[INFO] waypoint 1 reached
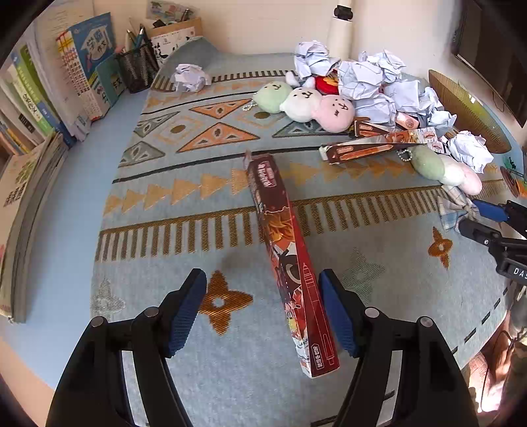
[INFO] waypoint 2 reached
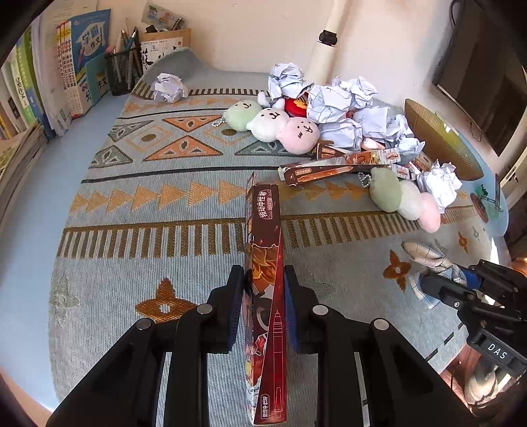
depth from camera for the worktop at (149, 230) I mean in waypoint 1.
Looking through the camera, the worktop at (149, 230) is about 5.9 in away.

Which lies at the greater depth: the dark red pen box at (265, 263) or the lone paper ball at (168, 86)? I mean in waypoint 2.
When the dark red pen box at (265, 263) and the lone paper ball at (168, 86) are compared by camera distance, the farther is the lone paper ball.

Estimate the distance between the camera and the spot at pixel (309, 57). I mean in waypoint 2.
The camera sees the spot at pixel (309, 57) at a depth of 13.6 in.

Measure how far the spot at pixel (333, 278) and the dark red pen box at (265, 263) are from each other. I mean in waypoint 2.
The actual distance between the spot at pixel (333, 278) and the dark red pen box at (265, 263) is close to 2.6 in.

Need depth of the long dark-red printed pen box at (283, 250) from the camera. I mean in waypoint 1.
In camera coordinates, the long dark-red printed pen box at (283, 250) has a depth of 4.5 in.

